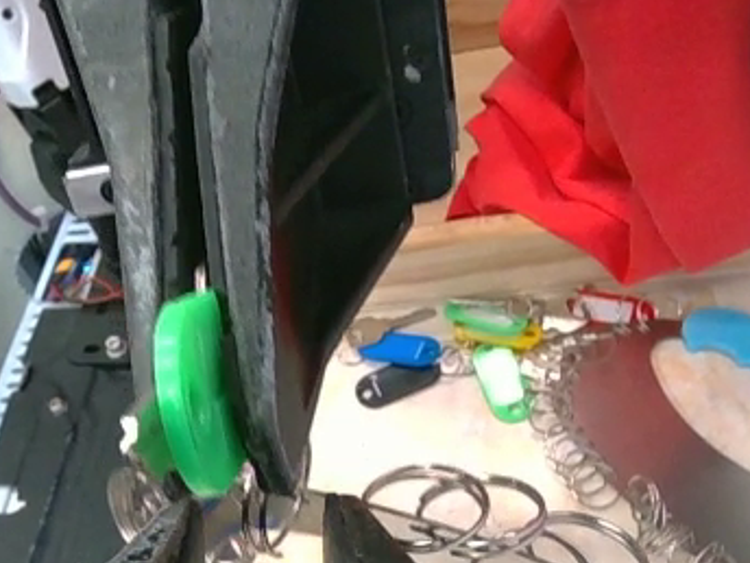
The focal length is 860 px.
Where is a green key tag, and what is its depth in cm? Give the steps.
Position in the image: (496, 365)
Edge pixels: (489, 348), (517, 422)
Size in the image = √((517 − 489)² + (422 − 348)²) = 79 px
Real size ≈ 4.4 cm
Depth = focal length × real size ÷ size in the image = 860 × 4.4 ÷ 79 = 47.9 cm
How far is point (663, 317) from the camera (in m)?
0.451
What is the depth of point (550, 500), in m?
0.415
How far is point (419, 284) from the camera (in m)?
0.482
